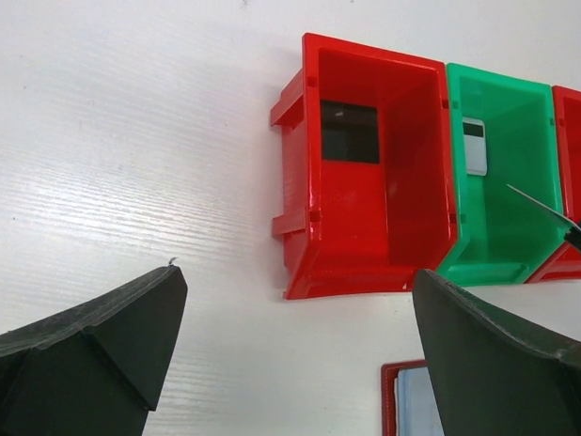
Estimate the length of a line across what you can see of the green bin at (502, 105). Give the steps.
True size: about 18.0 cm
Edge pixels: (499, 284), (508, 77)
Size in the image = sqrt((508 - 499)^2 + (284 - 77)^2) = 207 px
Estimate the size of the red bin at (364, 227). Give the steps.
True size: about 18.3 cm
Edge pixels: (351, 42), (369, 291)
Size in the image = sqrt((369 - 351)^2 + (291 - 42)^2) = 250 px
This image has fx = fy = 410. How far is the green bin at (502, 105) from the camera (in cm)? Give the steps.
Distance = focal length * true size / size in the image = 410 * 18.0 / 207 = 35.7 cm
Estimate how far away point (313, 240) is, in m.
0.260
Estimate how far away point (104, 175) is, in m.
0.283
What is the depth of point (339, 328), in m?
0.342
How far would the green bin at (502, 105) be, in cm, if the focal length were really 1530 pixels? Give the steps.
Distance = focal length * true size / size in the image = 1530 * 18.0 / 207 = 133.0 cm
